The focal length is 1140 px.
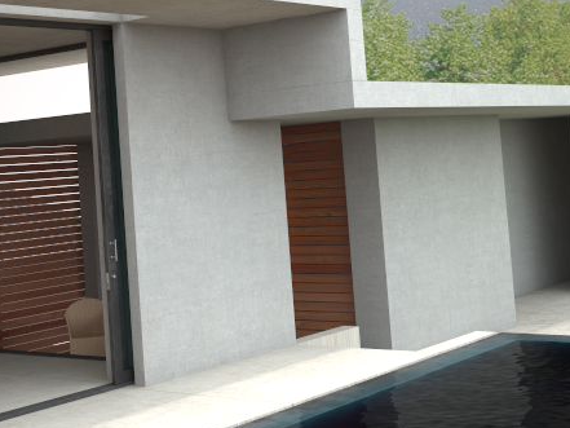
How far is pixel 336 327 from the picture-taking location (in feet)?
43.1

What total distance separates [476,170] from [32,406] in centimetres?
791

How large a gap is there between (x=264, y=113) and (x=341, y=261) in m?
3.69

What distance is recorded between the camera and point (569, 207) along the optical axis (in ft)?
71.3

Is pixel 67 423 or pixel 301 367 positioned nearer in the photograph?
pixel 67 423

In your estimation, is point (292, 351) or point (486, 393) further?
point (292, 351)

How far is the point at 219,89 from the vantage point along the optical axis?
11258mm

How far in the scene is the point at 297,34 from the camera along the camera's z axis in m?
10.8

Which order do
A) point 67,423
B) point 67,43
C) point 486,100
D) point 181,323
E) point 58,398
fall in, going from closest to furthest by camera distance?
point 67,423
point 58,398
point 181,323
point 67,43
point 486,100

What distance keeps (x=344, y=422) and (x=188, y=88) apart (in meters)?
3.81

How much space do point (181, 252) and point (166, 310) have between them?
0.57 metres

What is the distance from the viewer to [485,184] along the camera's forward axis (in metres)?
15.8

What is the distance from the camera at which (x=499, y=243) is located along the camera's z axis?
16056mm

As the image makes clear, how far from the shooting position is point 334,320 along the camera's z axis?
1445cm

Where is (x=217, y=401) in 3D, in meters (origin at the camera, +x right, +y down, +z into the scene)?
(-0.55, 1.51, 9.51)

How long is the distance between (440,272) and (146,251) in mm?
5380

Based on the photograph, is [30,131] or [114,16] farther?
[30,131]

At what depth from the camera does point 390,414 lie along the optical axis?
28.6 feet

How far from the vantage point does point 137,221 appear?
10.3 meters

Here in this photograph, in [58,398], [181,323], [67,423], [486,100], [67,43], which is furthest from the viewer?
[486,100]

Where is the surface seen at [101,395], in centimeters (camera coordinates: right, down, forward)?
(-160, 156, 1008)

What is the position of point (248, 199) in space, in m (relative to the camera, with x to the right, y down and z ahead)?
(-0.37, -0.15, 11.60)

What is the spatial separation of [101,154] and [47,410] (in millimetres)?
2265
